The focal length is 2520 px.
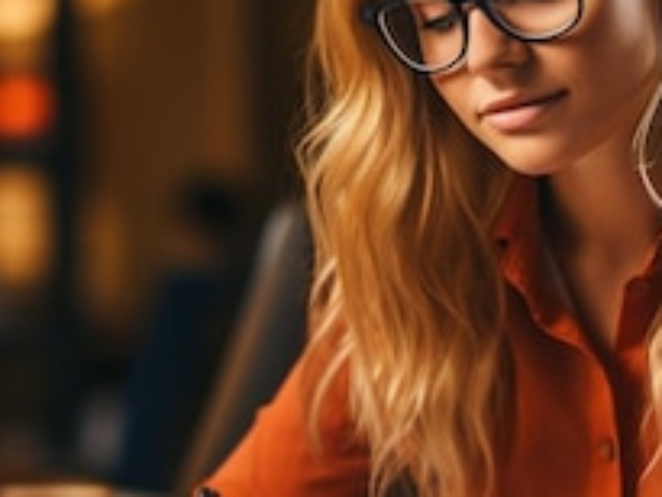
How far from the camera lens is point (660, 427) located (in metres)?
1.72

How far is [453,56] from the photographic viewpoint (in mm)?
1637

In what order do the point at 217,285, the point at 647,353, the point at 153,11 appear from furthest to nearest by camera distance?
the point at 153,11, the point at 217,285, the point at 647,353

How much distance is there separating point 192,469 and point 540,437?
45.0 inches

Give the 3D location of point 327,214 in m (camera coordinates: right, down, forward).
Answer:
(0.00, -0.03, 1.89)

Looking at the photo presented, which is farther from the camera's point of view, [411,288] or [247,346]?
[247,346]

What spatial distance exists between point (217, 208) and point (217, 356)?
2.07 meters

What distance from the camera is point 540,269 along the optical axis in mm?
1826

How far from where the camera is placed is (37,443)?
777 centimetres

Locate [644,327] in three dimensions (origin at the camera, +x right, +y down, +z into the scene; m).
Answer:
(0.22, 0.06, 1.77)

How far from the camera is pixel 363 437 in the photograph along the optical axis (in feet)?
6.29

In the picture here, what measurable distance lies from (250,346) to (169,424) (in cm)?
113

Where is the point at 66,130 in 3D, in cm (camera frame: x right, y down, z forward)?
(-73, -32, 696)

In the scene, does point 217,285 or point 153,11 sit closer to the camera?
point 217,285

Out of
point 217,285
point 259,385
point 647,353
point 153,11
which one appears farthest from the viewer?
point 153,11

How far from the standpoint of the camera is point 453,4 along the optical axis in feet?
5.30

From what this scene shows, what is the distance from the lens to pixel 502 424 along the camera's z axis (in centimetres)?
182

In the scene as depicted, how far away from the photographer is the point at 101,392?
10.4m

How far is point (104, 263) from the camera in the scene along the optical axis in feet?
38.2

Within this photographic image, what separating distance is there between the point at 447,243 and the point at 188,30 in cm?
975

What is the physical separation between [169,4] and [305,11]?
9.39 meters

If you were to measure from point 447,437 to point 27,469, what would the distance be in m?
1.53

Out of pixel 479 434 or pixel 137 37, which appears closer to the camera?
pixel 479 434
